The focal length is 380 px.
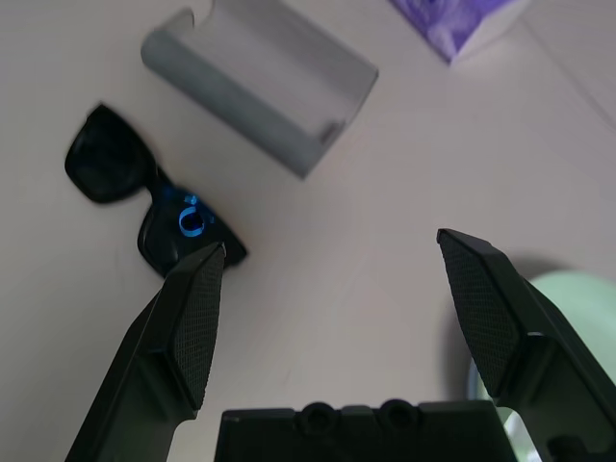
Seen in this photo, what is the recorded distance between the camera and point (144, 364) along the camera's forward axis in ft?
0.26

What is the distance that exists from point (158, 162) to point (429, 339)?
0.738 ft

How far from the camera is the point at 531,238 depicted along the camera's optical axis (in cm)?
31.0

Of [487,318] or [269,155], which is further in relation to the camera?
[269,155]

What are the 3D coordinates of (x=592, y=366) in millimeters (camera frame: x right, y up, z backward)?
(52, -25, -67)

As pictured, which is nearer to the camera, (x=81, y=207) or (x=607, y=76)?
(x=81, y=207)

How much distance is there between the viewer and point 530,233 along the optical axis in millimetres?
311

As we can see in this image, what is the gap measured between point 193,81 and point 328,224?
140mm

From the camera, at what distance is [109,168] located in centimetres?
24.0

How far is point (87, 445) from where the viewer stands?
0.06 m

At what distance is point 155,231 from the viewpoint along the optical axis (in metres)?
0.23

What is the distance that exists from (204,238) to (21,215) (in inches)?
4.48

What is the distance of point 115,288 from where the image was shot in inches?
8.98

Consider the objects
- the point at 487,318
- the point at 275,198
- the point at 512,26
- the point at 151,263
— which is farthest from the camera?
the point at 512,26

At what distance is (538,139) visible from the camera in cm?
35.3

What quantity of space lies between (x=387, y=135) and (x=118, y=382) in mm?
286

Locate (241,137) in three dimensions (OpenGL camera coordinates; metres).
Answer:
(-0.046, 0.070, -0.284)

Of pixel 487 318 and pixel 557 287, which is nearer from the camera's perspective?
pixel 487 318

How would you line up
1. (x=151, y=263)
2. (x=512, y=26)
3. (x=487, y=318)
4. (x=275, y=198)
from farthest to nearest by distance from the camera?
(x=512, y=26) → (x=275, y=198) → (x=151, y=263) → (x=487, y=318)

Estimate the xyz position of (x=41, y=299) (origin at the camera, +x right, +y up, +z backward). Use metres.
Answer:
(-0.151, -0.041, -0.217)

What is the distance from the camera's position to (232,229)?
0.26 meters

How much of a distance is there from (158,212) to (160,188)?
0.02 m

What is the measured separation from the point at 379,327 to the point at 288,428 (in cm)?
20.4
